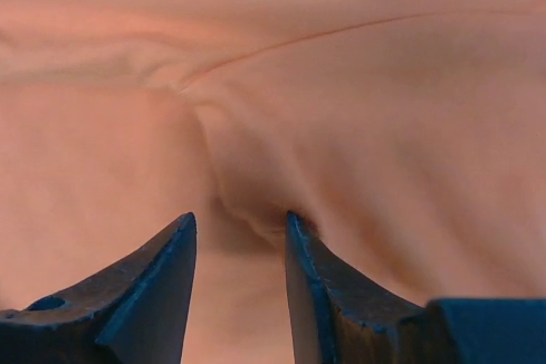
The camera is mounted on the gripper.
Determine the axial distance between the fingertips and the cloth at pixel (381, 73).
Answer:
Roughly 4.7 cm
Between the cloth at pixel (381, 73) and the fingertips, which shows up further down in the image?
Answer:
The fingertips
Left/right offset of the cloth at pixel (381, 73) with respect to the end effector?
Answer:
Right by 5.0 cm
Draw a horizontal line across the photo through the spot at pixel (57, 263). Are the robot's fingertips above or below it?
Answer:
Above
